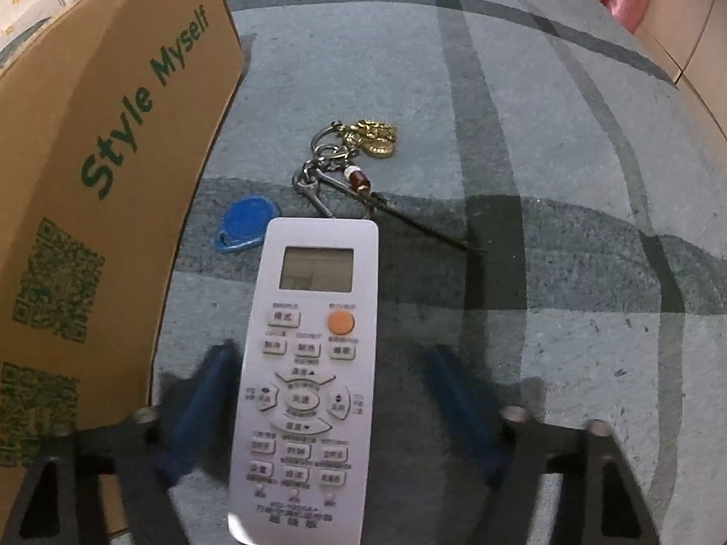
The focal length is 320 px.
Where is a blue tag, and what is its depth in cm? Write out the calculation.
Position in the image: (243, 229)
Opposite edges: (227, 252), (263, 196)
Apparent size = √((263 - 227)² + (252 - 196)²) = 67 px
True size ≈ 3.2 cm
Distance = focal length · true size / apparent size = 320 · 3.2 / 67 = 15.3 cm
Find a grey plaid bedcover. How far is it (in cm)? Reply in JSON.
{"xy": [570, 268], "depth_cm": 11.8}
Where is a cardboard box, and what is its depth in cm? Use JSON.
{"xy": [76, 215], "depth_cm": 7.8}
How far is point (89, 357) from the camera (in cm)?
8.2
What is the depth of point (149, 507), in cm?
4.2
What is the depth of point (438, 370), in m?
0.10
